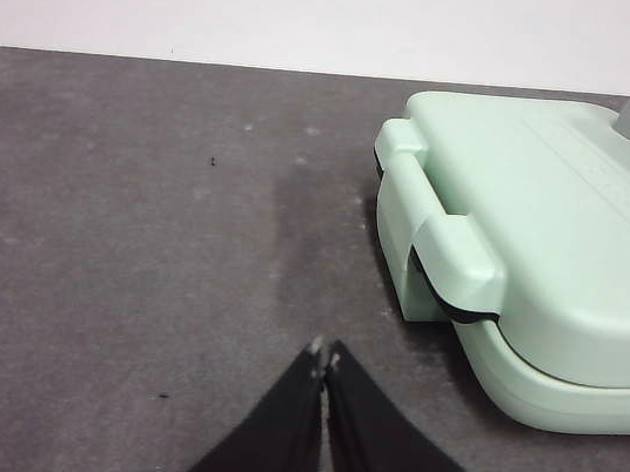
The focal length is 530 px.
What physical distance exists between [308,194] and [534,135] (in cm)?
17.3

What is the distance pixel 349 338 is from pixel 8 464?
167 mm

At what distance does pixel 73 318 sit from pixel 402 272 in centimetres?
17.9

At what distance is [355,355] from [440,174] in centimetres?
11.3

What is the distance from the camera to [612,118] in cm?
38.6

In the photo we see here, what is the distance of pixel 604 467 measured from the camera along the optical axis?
0.25 m

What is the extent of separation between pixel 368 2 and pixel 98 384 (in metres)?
0.57

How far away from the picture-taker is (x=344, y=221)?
1.313 ft

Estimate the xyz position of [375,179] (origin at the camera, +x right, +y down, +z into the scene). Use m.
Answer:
(0.053, -0.050, 0.462)

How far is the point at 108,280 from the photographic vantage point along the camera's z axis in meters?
0.32

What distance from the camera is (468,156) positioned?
0.30 m

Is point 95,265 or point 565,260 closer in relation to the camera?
point 565,260

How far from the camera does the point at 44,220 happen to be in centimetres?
36.2

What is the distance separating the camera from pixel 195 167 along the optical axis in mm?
448

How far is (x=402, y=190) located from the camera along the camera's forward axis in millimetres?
303

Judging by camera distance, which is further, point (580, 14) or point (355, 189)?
point (580, 14)

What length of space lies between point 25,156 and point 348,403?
0.43m

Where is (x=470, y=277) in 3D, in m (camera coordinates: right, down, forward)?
(0.066, 0.018, 0.227)

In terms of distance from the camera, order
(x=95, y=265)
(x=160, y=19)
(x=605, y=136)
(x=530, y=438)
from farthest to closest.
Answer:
(x=160, y=19) → (x=605, y=136) → (x=95, y=265) → (x=530, y=438)

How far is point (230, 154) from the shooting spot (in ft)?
1.56

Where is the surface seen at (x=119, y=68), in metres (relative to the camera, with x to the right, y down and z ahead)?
(-0.232, -0.199, 0.640)

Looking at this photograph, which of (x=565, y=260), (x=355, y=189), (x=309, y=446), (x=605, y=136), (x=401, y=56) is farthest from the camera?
(x=401, y=56)

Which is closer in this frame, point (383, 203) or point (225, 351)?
point (225, 351)
